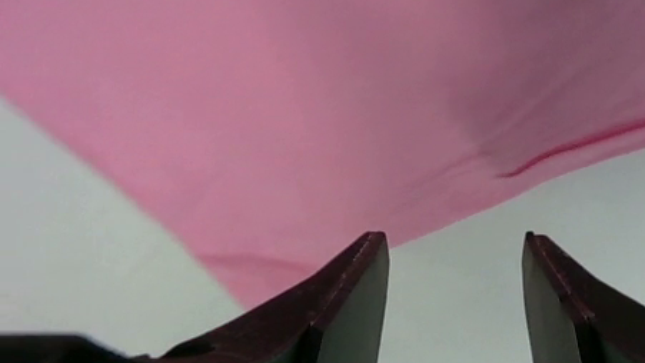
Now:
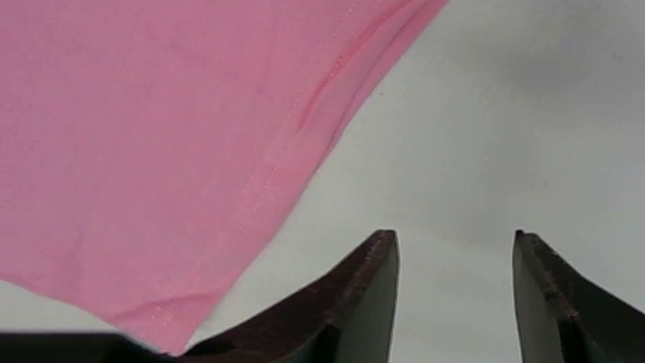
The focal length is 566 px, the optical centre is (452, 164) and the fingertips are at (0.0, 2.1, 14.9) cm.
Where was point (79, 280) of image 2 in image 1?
[192, 209]
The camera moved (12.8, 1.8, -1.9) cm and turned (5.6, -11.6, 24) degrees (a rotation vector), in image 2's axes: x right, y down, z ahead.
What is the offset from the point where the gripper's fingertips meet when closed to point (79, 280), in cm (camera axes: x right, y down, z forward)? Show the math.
In image 1: (192, 209)
Lens distortion: small
With the camera's turn undone = (192, 209) rotated by (-5.6, 11.6, -24) degrees = (363, 334)
Shift in x = 363 - 79 = 284 px
Pixels from centre = 363 - 452 = -89 px
Depth = (focal length * move right - pixels from centre * move ahead) / shift = (566 * 12.8 - (-89) * (-1.9)) / 284 = (7244.8 - 169.1) / 284 = 7075.7 / 284 = 24.9 cm
Right of the camera ~ -16.7 cm
Down from the camera ~ 5.2 cm
From the fingertips = (right, down, depth) - fingertips = (-16.7, 5.2, 24.9) - (0.0, 2.1, 14.9) = (-16.7, 3.1, 10.0) cm
If I closed now, would that point be between the fingertips? no
